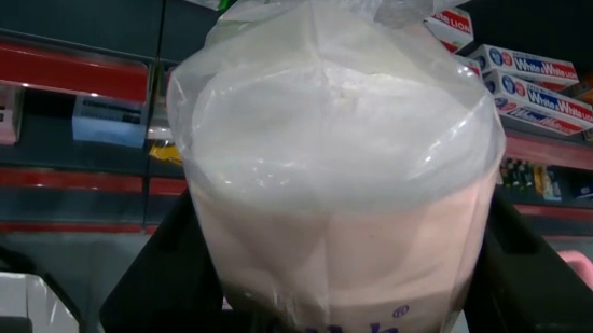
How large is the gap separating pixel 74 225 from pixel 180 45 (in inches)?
31.71

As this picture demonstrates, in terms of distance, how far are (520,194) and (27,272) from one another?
135.2 cm

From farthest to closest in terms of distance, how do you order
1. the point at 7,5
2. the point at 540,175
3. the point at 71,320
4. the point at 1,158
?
the point at 540,175 > the point at 71,320 > the point at 1,158 > the point at 7,5

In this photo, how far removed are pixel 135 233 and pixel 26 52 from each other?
0.822 meters

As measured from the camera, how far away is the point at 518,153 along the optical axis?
1.784ft

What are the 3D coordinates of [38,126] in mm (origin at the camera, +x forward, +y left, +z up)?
(634, 458, 71)

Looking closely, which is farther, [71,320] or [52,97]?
[71,320]

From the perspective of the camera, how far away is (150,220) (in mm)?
990

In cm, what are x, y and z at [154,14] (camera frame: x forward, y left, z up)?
(33.8, 13.6, 14.6)

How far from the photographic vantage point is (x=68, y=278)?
0.951 meters

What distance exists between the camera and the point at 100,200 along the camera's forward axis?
950 mm

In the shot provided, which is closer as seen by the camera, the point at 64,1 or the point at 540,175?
the point at 64,1

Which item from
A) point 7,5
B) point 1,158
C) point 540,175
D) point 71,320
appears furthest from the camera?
point 540,175

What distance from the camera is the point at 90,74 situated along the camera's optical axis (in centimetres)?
32.0

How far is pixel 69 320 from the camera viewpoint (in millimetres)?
839

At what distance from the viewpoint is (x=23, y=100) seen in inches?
24.64

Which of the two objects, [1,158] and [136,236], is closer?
[1,158]

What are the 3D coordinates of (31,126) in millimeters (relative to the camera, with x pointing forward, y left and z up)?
(630, 467, 71)

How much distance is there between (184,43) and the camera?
1.121ft

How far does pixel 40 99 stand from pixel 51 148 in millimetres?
92

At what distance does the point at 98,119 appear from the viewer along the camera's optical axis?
64.0 cm

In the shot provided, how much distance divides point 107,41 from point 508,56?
0.489 meters

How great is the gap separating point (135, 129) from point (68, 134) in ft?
0.381
